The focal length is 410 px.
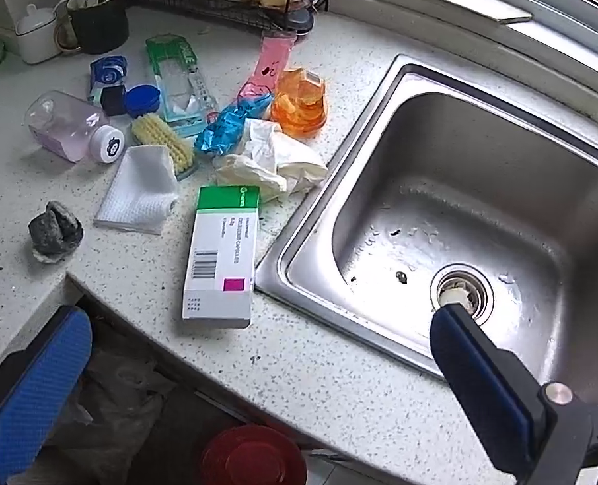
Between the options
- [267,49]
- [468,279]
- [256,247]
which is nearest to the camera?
[256,247]

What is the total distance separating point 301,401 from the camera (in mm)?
284

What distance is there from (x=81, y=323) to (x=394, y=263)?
0.501 meters

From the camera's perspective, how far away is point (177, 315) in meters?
0.312

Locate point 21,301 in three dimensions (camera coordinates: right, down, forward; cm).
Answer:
(-25.1, 6.3, 30.2)

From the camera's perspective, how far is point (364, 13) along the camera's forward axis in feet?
1.780

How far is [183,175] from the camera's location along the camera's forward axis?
14.81 inches

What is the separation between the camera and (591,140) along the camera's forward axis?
1.493 feet

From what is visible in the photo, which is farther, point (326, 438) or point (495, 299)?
point (495, 299)

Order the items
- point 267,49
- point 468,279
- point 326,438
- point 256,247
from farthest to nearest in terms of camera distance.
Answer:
1. point 468,279
2. point 267,49
3. point 256,247
4. point 326,438

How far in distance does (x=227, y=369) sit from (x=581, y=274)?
0.538m

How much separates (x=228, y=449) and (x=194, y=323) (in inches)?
24.79

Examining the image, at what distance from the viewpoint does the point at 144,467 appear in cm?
87.3

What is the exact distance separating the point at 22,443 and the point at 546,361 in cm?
59.9

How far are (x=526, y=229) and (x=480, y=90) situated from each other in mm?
244

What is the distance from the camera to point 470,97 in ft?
1.576

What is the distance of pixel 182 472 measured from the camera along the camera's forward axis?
0.882 metres

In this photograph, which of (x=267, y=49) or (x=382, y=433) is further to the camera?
(x=267, y=49)

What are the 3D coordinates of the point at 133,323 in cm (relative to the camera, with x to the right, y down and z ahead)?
(-13.4, 7.0, 30.6)

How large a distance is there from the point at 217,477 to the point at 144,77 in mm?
788

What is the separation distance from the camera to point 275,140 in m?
0.361

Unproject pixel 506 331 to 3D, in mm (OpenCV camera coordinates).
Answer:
(298, 136, 513)

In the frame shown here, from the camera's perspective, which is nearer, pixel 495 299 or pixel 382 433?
pixel 382 433
